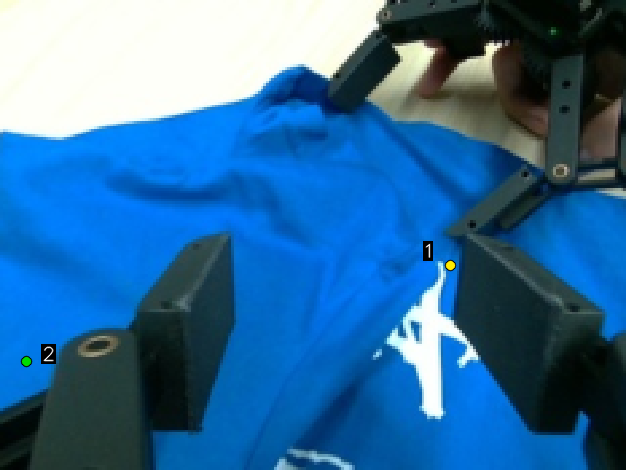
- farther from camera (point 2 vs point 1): Point 1
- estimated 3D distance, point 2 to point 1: 16 cm
